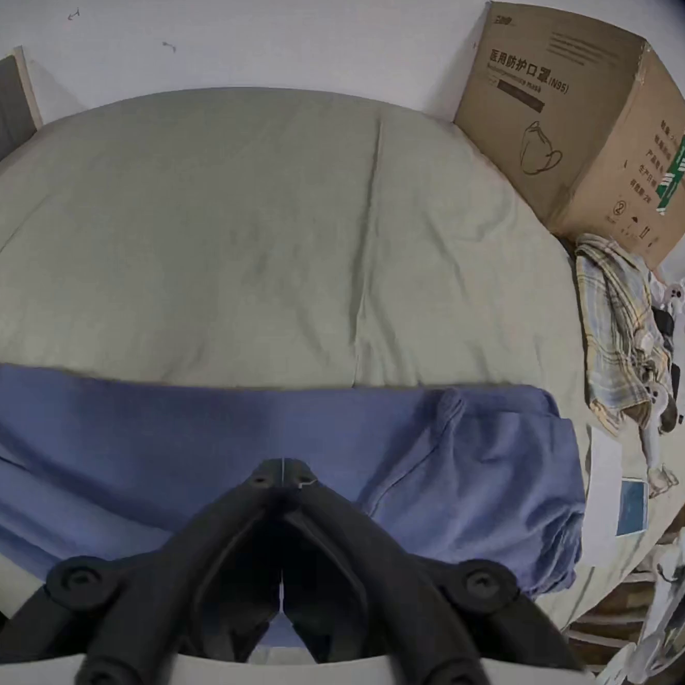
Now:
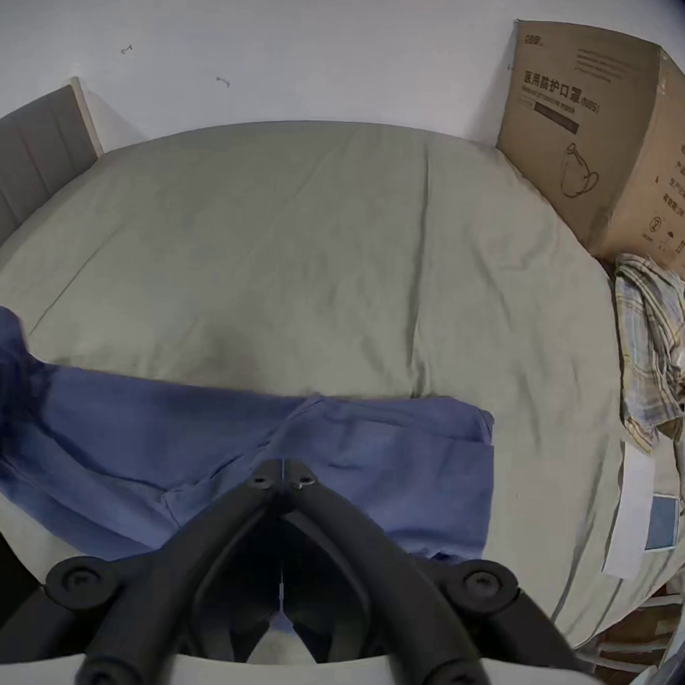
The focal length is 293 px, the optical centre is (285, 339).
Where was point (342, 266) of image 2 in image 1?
[277, 232]
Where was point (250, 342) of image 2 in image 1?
[169, 318]
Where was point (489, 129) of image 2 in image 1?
[447, 103]
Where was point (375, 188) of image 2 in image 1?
[320, 153]
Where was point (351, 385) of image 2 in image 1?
[284, 365]
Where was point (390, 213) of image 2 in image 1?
[335, 178]
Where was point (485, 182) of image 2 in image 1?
[439, 154]
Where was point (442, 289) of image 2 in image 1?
[390, 257]
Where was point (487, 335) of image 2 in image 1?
[440, 308]
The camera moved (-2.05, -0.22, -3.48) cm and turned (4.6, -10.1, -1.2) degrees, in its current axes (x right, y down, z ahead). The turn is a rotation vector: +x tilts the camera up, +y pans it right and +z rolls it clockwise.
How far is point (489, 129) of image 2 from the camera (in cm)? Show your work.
In image 1: (447, 103)
Lens distortion: too large to triangulate
Depth by eye ≈ 64.7 cm
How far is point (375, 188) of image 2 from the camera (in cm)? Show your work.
In image 1: (320, 153)
Lens distortion: too large to triangulate
Depth by eye ≈ 45.0 cm
